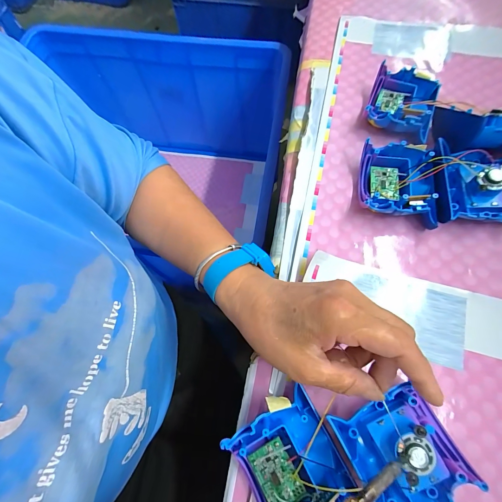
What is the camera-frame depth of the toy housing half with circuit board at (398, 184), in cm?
29.8
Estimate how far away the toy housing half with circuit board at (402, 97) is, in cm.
33.4
